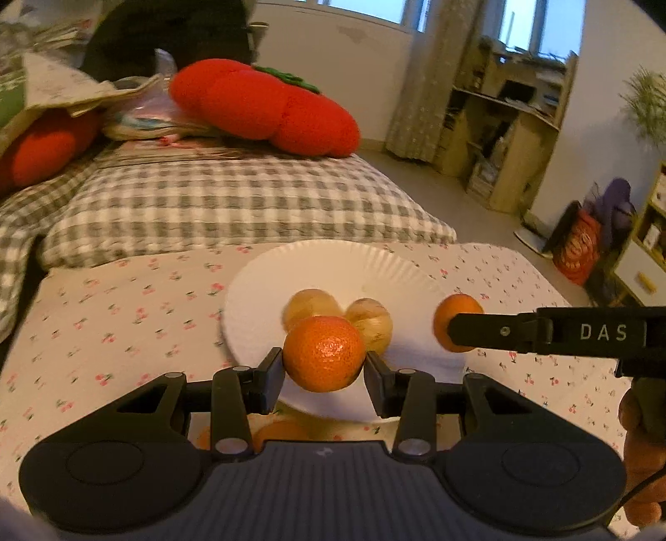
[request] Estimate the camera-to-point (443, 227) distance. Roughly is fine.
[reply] Depth: 47 cm.
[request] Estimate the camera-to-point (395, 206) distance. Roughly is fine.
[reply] Depth: 44 cm.
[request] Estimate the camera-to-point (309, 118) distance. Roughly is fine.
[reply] Depth: 42 cm.
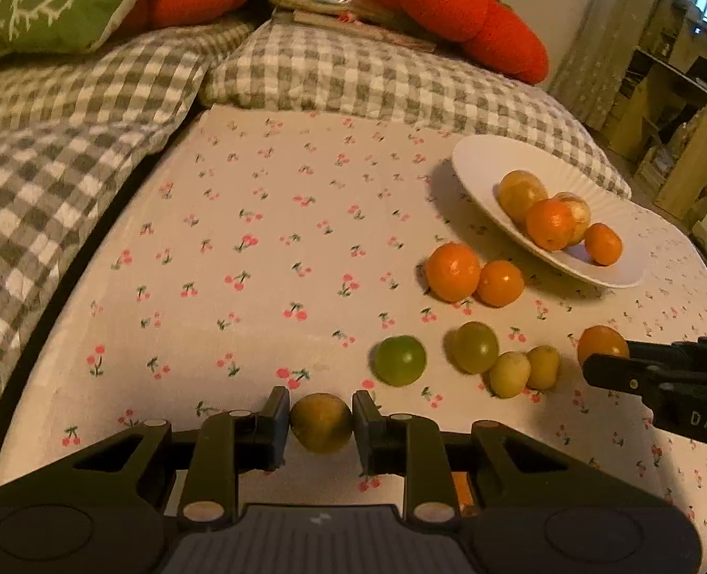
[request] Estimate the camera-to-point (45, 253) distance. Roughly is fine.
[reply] Depth: 18 cm.
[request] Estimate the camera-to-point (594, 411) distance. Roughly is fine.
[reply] Depth: 22 cm.
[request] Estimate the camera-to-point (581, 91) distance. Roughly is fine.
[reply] Depth: 177 cm.
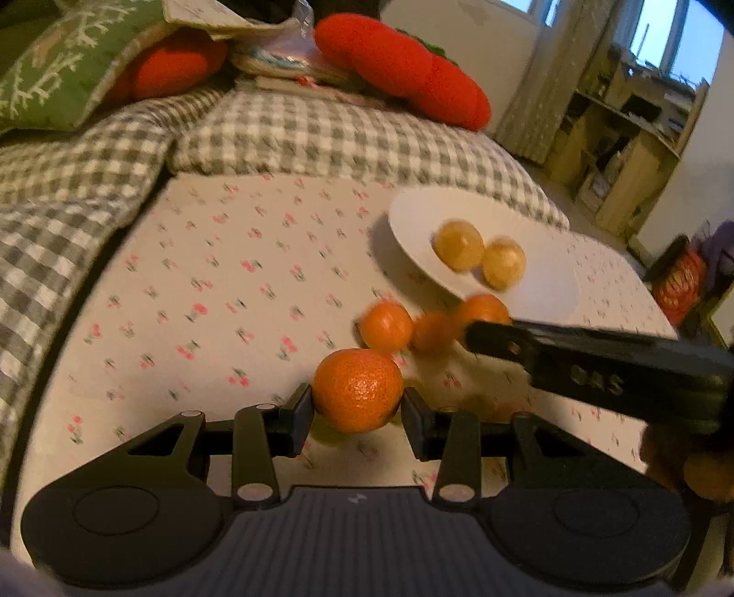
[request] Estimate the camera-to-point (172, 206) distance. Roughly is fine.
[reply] Depth: 31 cm.
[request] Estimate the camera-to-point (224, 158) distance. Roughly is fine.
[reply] Depth: 35 cm.
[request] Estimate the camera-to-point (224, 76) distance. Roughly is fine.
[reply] Depth: 53 cm.
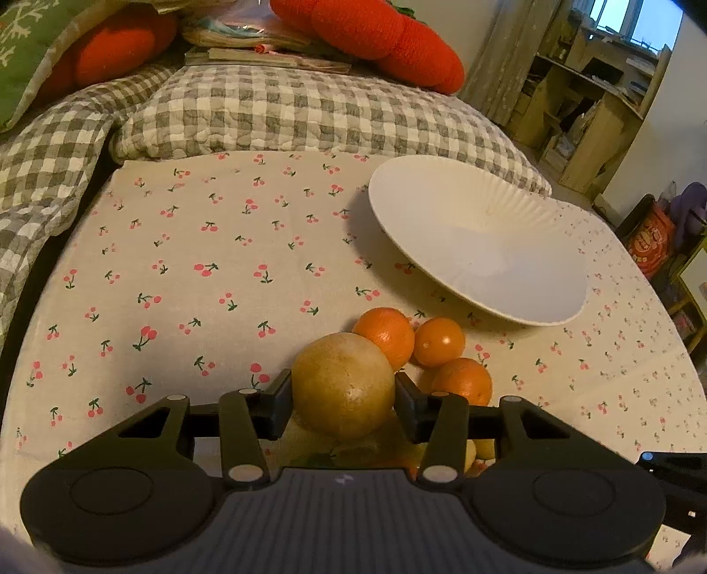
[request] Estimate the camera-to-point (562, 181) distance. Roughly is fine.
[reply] Depth: 152 cm.
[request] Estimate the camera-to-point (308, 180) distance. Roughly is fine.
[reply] Depth: 30 cm.
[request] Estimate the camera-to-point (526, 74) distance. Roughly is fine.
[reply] Depth: 155 cm.
